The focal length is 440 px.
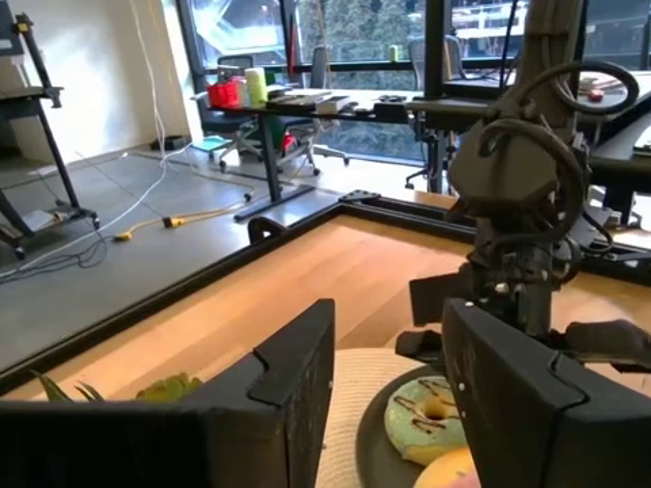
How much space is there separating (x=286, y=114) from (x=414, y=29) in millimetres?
1927

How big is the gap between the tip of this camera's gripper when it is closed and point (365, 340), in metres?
0.419

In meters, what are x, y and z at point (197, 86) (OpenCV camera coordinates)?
(-1.565, -1.934, 5.457)

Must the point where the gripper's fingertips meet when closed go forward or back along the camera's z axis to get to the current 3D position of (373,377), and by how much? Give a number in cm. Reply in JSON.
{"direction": "forward", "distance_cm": 33.7}

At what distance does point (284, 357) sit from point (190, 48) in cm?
594.4

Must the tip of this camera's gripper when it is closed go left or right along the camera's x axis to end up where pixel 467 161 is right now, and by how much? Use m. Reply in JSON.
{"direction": "right", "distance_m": 0.078}

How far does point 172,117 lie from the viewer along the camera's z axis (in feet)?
18.597

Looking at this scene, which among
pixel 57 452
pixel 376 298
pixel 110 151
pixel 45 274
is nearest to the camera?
pixel 57 452

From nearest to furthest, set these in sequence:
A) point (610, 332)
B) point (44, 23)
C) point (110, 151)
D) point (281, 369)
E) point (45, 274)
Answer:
point (281, 369), point (610, 332), point (45, 274), point (44, 23), point (110, 151)

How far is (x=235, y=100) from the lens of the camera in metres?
3.278

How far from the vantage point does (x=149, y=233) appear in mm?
3546

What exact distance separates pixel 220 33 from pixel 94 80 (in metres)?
1.543

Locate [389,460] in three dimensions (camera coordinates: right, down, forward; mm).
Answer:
(51, 172, 343)

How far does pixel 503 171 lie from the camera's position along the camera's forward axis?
26.9cm

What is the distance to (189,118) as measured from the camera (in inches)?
221.62

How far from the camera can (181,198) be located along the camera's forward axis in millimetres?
4277

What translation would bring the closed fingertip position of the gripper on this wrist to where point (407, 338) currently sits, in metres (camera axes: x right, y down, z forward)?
(0.054, 0.058, 0.254)

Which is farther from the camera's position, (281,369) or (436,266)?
(436,266)

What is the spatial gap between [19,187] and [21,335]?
2467mm

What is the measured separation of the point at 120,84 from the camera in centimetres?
534.5

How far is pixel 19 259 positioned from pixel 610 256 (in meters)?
3.753

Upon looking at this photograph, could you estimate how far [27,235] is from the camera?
10.993 feet

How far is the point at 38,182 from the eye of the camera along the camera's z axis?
4362 mm

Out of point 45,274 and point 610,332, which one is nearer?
point 610,332

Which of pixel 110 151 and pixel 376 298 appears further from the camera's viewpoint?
pixel 110 151

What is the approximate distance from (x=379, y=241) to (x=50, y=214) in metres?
3.757

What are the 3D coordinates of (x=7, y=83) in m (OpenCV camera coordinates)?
(-2.617, -1.323, 3.714)
